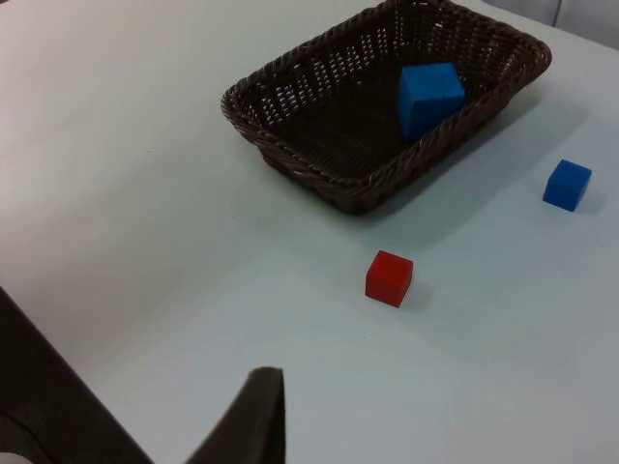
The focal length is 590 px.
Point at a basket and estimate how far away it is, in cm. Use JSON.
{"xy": [290, 126], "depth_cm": 60.6}
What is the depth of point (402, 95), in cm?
57.7
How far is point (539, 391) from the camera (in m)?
0.42
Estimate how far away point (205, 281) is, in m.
0.50
